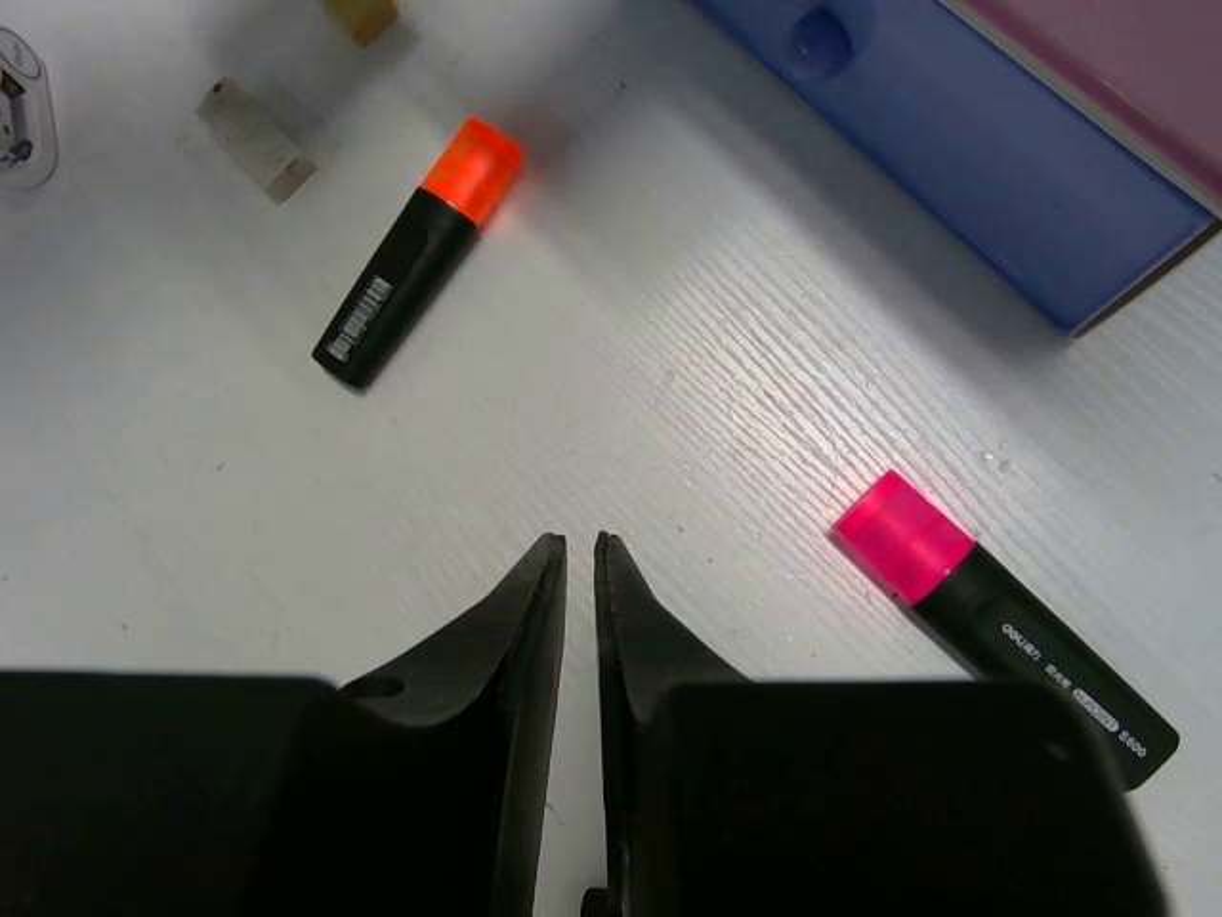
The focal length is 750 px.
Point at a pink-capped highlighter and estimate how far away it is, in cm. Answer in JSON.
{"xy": [919, 554], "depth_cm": 21.3}
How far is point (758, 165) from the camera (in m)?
0.26
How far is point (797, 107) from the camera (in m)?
0.26
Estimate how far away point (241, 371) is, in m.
0.29
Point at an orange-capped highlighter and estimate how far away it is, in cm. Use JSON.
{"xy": [464, 190], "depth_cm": 26.4}
